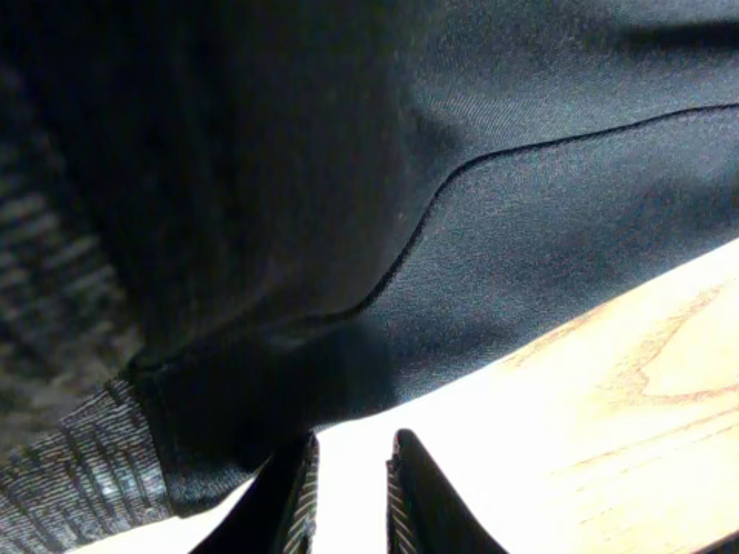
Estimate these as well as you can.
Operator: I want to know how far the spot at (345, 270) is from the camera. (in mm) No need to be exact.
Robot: About 100 mm
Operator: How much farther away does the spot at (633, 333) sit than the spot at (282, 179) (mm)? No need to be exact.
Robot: About 61 mm
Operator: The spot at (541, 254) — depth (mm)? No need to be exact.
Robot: About 117 mm
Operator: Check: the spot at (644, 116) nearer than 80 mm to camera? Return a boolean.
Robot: False
